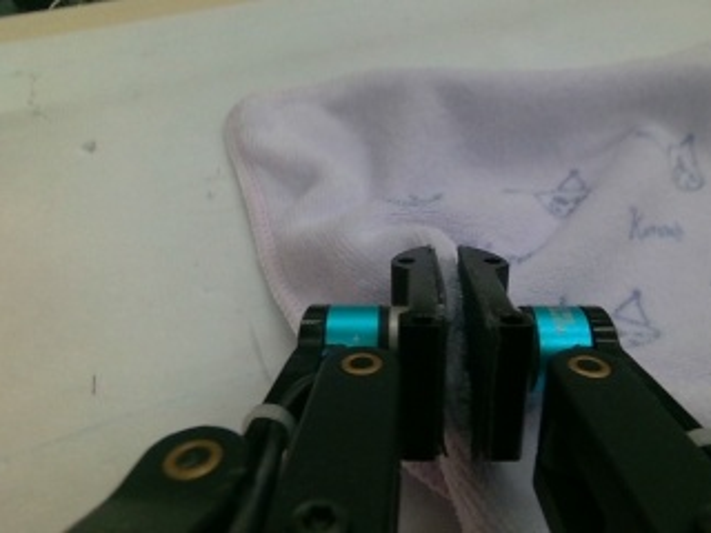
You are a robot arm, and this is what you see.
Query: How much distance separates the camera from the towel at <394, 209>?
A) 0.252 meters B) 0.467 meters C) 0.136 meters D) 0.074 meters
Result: C
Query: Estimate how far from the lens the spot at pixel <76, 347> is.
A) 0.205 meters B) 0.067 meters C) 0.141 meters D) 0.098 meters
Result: C
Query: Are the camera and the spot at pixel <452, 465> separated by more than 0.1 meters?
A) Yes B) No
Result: B
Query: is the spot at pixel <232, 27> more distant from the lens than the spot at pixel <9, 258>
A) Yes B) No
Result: A
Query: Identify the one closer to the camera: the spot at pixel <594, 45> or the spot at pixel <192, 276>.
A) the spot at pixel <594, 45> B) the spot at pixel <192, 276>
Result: B
